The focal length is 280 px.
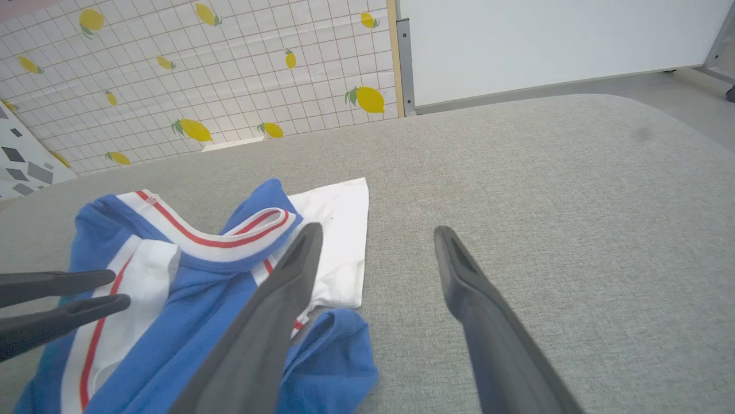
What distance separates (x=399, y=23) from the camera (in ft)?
2.54

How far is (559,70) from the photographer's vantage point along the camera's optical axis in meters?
0.89

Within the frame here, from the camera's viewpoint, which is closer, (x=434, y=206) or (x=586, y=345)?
(x=586, y=345)

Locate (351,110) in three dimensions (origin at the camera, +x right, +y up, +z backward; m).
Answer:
(-0.043, 0.277, -0.810)

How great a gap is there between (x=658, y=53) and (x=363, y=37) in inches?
37.83

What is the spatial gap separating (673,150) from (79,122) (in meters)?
1.32

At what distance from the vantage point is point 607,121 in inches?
12.12

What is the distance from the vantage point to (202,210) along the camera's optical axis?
0.949 ft

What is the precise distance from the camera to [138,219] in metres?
0.19

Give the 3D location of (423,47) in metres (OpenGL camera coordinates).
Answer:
(0.174, 0.483, -0.843)

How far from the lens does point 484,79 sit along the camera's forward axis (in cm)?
90.9

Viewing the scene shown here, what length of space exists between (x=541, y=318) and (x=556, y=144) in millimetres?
197

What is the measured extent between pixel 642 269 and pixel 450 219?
0.13 m

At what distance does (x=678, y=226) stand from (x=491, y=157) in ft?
0.49

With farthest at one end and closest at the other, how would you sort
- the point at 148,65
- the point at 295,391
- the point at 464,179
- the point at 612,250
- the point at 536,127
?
the point at 148,65, the point at 536,127, the point at 464,179, the point at 612,250, the point at 295,391

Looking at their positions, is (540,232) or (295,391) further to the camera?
(540,232)

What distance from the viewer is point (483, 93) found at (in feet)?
3.08

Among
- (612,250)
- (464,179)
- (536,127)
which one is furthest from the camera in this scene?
(536,127)

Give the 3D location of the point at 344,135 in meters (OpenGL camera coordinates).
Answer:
(-0.028, 0.093, -0.368)

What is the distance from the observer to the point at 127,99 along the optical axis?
2.562 feet

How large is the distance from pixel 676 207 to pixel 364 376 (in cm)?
26.7

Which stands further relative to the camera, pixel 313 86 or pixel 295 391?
pixel 313 86

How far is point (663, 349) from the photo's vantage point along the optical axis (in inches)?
5.84
